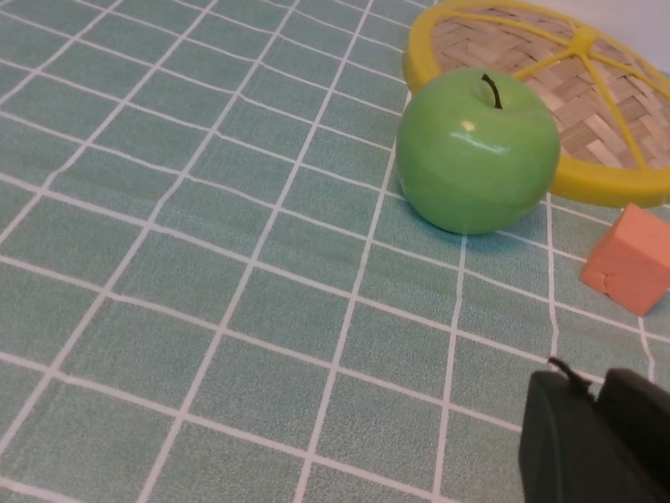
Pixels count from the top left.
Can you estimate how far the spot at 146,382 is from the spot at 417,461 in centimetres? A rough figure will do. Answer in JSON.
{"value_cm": 10}
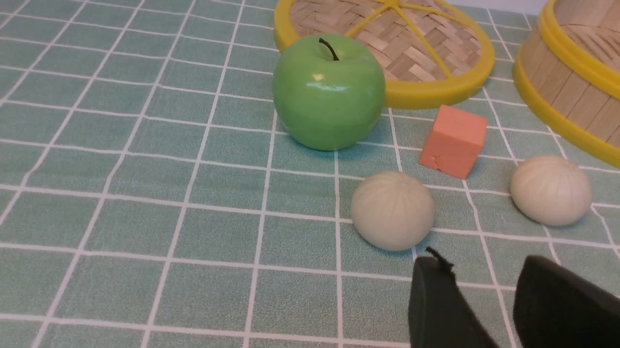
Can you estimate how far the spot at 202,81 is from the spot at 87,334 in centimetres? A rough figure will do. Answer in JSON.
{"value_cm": 22}
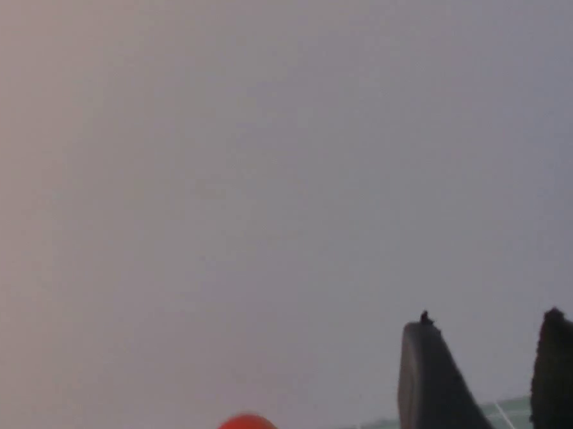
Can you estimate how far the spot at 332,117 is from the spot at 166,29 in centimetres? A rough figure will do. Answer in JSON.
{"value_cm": 16}
